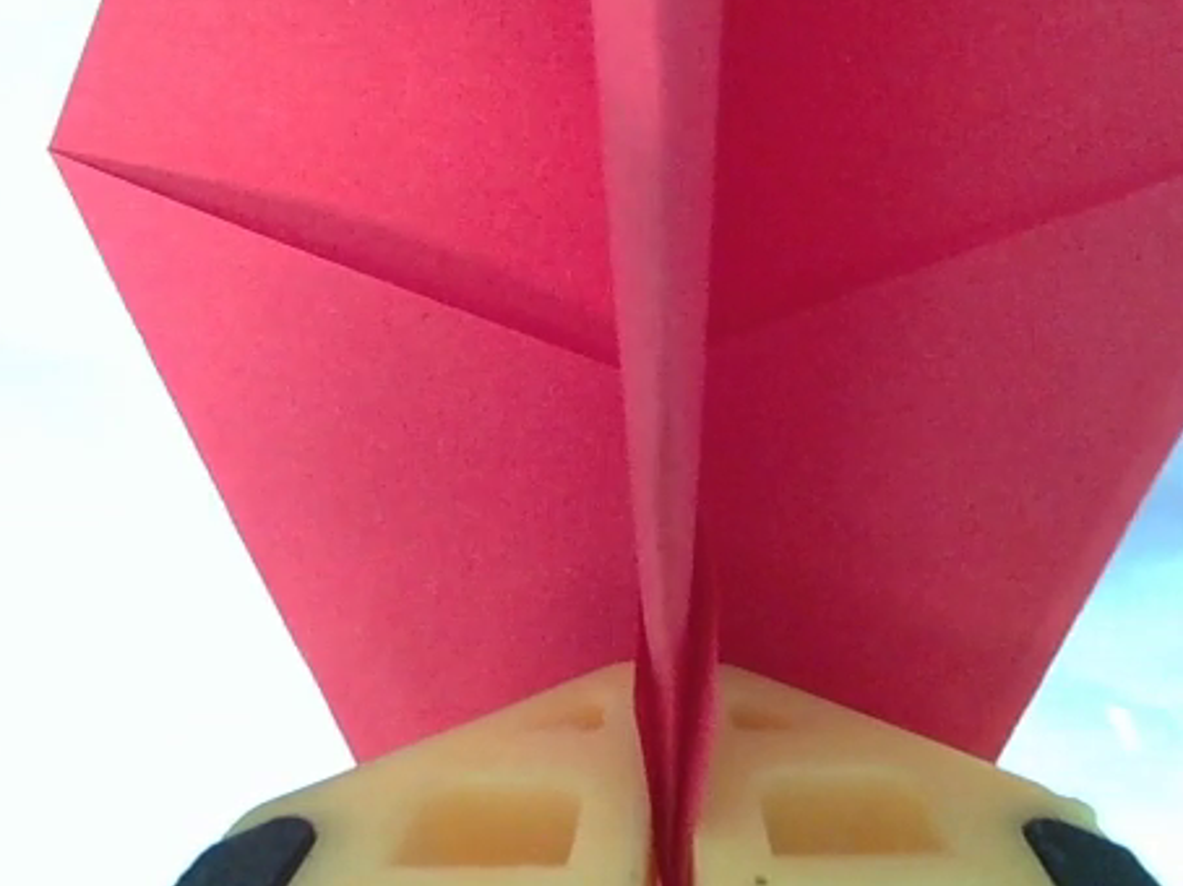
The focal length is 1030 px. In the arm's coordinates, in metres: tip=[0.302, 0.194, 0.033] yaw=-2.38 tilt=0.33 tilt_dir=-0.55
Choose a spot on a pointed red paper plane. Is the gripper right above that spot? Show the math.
Pointed red paper plane: pixel (767, 128)
Where the gripper would land: (693, 596)
Error right in the image ≈ 0.009 m
Error up in the image ≈ 0.053 m
Image right, in the arm's axes = (cos(yaw), sin(yaw)) = (cos(-2.38), sin(-2.38)) = (-0.724, -0.690)
Image up, in the arm's axes = (-sin(yaw), cos(yaw)) = (0.690, -0.724)
Move = error right × image right + error up × image up = 0.009 × (-0.724, -0.690) + 0.053 × (0.690, -0.724) = (0.030, -0.045) m
Target = tip + move = (0.302, 0.194) + (0.030, -0.045) = (0.332, 0.149) m
Length of the move = √(0.030² + (-0.045)²) = 0.054 m
Lined up (within 0.02 m)? 0.054 ≥ 0.02, so no
